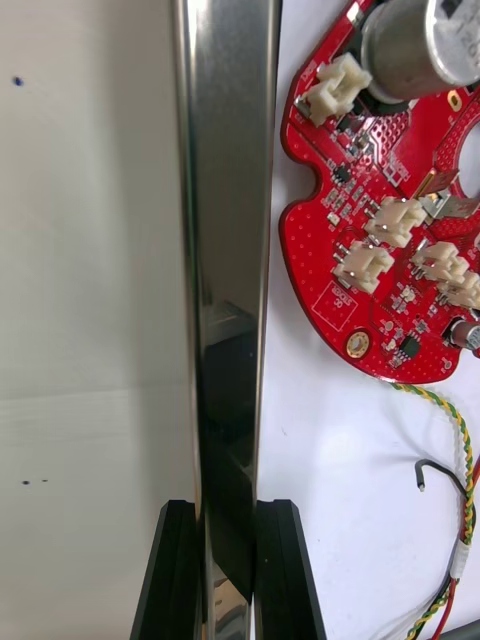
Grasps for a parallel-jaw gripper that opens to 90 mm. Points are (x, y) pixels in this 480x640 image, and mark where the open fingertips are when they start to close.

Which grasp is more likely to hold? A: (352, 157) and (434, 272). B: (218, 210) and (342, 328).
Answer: A

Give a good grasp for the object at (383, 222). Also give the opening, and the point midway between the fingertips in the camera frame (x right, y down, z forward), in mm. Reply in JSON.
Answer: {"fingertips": [[365, 182], [421, 257]], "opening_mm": 32, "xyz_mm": [48, -29, 115]}

